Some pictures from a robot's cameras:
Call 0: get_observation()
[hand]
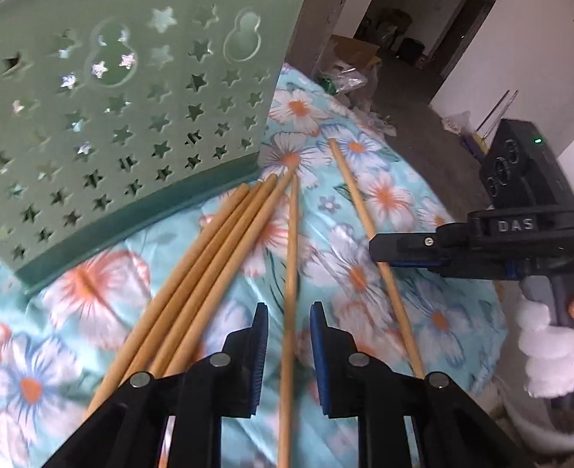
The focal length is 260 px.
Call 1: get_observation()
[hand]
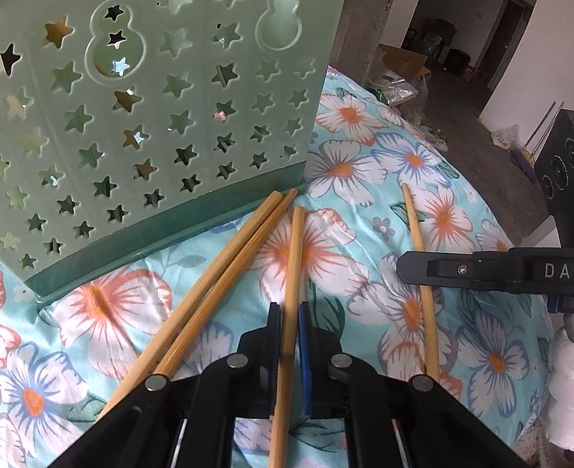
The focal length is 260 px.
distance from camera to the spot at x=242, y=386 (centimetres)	6.8
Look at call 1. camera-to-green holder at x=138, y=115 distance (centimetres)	7.6
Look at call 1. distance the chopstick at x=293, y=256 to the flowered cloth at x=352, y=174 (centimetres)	8.0
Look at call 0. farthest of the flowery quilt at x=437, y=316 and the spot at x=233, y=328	flowery quilt at x=437, y=316
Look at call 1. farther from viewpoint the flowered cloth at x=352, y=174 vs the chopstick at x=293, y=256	flowered cloth
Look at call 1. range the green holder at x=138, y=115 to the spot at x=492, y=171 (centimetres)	194.1
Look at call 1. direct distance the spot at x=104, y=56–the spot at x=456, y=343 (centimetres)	20.7
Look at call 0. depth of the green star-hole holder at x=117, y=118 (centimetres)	8.4
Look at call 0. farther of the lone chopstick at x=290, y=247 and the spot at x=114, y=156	lone chopstick at x=290, y=247
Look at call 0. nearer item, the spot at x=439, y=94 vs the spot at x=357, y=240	spot at x=357, y=240
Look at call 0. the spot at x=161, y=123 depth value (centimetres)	10.4
